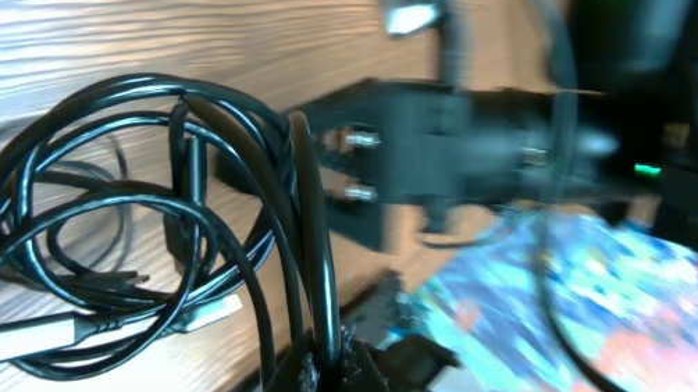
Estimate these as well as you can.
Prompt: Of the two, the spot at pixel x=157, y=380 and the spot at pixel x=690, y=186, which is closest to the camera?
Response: The spot at pixel x=690, y=186

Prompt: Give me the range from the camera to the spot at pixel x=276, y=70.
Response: 0.449 meters

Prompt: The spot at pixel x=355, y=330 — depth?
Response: 0.526 meters

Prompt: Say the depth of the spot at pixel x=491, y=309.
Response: 1.075 meters

